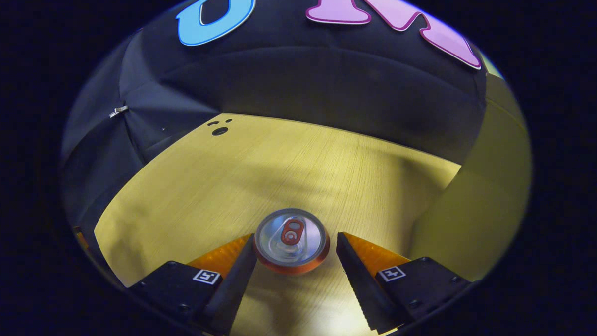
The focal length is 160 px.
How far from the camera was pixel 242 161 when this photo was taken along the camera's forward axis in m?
0.347

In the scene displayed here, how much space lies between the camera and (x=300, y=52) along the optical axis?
250 mm

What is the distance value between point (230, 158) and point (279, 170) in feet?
0.437

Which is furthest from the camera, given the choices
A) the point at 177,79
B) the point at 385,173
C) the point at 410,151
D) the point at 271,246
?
the point at 177,79

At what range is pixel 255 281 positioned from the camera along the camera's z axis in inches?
6.15

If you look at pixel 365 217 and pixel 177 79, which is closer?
pixel 365 217

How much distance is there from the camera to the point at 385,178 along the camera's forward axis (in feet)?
0.951

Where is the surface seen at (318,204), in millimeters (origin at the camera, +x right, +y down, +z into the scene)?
(33, 67, 254)

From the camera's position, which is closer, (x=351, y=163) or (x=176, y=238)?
(x=176, y=238)

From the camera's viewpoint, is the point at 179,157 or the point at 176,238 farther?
the point at 179,157

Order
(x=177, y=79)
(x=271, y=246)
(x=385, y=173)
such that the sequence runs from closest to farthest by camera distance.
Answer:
(x=271, y=246), (x=385, y=173), (x=177, y=79)

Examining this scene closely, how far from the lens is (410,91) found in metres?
0.229

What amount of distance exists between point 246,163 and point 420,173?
403 millimetres

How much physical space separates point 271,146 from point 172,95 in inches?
23.65

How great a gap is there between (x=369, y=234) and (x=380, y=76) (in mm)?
326

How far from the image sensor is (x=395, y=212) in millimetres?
228

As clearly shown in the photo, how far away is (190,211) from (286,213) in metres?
0.236

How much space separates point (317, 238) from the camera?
10.4cm

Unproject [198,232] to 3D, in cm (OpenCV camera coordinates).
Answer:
(-16.9, 12.4, 21.0)

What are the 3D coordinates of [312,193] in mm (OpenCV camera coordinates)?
(25, 49, 273)

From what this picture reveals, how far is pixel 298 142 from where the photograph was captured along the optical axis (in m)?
0.389

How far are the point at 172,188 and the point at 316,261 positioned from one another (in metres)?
0.361

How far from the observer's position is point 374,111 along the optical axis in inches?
12.56
